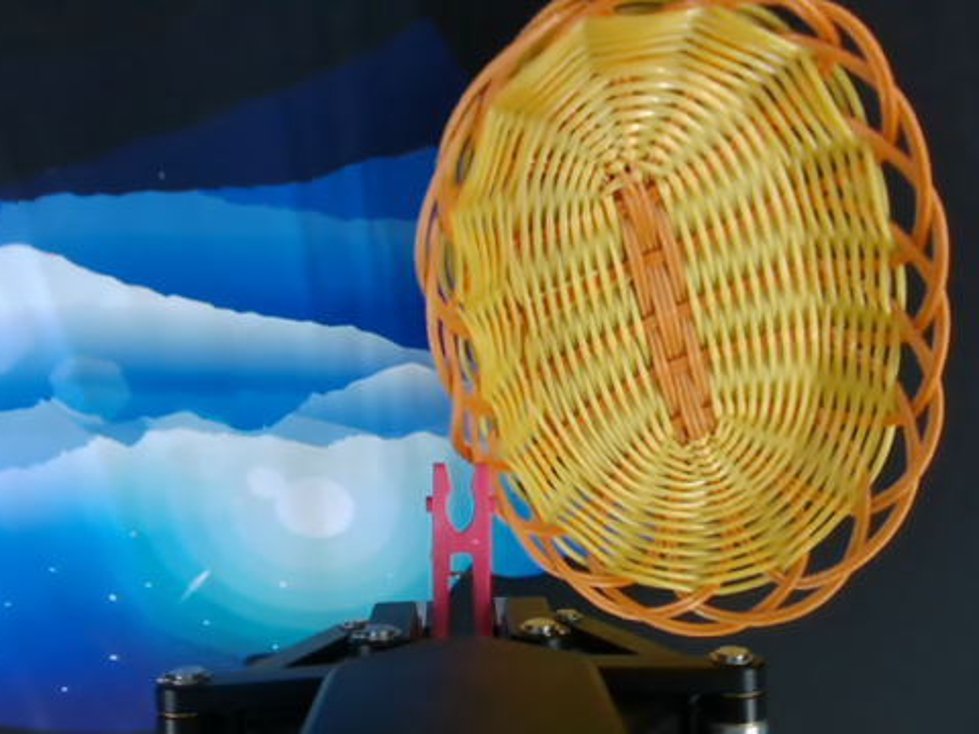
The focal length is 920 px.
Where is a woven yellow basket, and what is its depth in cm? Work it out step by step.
Location: (684, 286)
Edges: (429, 318), (947, 318)
Size in pixels = 947 - 429 = 518 px
Actual size ~ 15.1 cm
Distance = focal length * actual size / size in pixels = 920 * 15.1 / 518 = 26.8 cm
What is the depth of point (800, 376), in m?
0.309
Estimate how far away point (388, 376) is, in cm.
32.2
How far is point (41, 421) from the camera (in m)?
0.325
